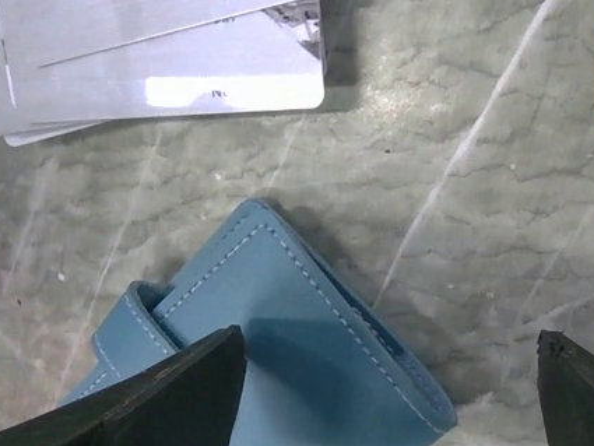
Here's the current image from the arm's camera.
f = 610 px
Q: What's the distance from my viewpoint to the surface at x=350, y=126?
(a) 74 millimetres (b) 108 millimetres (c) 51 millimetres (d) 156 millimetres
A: d
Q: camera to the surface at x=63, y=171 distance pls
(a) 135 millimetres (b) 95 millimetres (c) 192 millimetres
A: c
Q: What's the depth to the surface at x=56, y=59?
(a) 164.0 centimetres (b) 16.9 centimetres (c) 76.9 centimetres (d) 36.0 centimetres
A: b
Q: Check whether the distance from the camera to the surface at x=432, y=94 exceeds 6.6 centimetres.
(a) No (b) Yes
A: b
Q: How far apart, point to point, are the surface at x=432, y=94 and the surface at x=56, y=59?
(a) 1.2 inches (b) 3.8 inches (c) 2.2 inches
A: b
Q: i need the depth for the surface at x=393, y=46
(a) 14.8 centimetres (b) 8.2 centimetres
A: a
